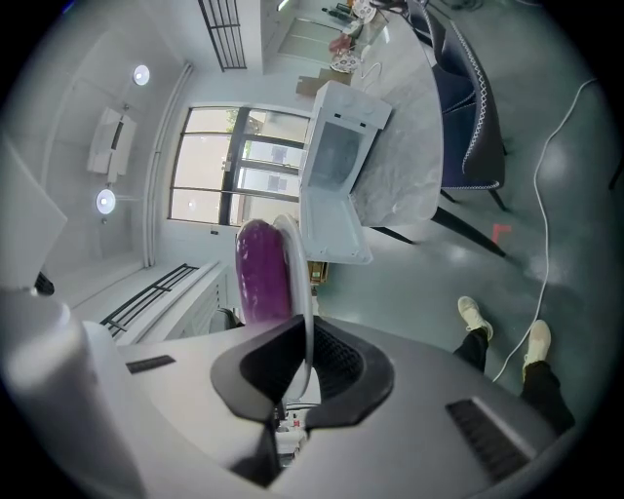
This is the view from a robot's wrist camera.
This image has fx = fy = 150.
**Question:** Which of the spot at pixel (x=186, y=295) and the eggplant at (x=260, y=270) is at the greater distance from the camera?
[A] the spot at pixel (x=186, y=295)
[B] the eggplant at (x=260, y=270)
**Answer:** [A] the spot at pixel (x=186, y=295)

